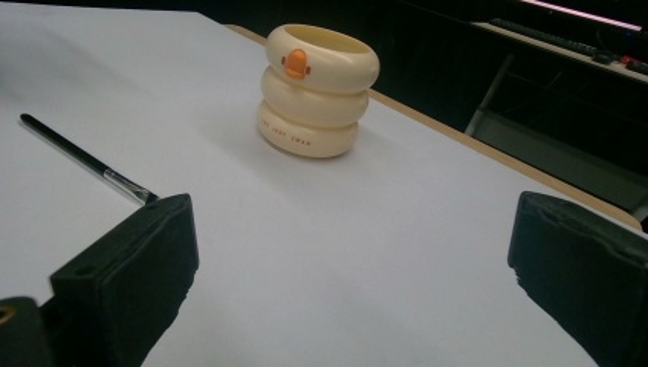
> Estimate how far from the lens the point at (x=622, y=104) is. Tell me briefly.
Depth: 132.5 cm.
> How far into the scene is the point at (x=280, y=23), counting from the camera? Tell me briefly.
Looks like 151.3 cm.
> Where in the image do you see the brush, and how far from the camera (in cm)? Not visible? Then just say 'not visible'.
(x=84, y=159), 23.6 cm
